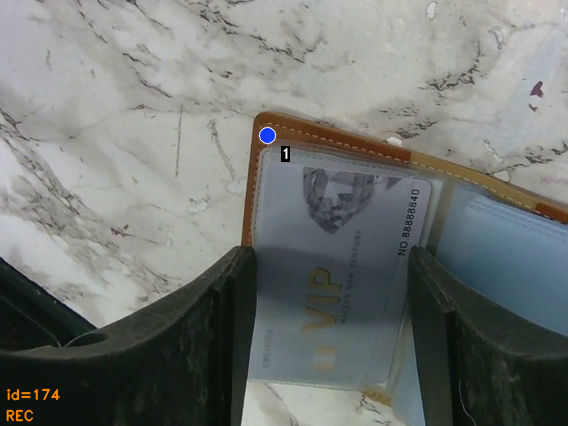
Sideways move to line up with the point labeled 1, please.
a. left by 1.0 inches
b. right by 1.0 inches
a
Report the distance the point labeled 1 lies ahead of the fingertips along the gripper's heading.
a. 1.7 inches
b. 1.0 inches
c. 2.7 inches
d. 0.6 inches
a
